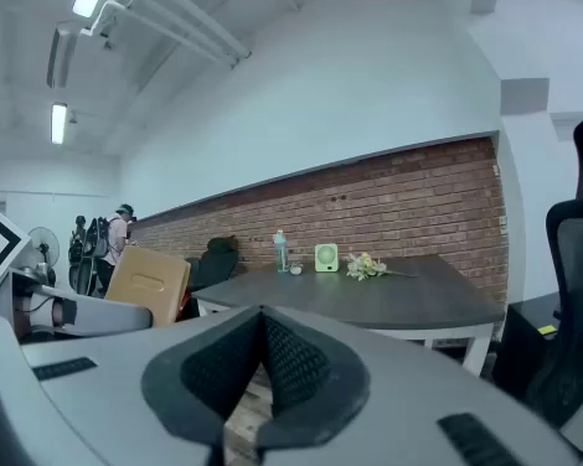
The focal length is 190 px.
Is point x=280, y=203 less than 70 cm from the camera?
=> No
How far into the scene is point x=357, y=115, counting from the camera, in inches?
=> 42.1 in
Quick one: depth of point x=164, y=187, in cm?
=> 211.4 cm
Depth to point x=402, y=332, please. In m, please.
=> 0.458 m
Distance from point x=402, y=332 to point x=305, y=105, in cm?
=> 143.3 cm
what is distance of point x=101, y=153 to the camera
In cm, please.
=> 270.9 cm
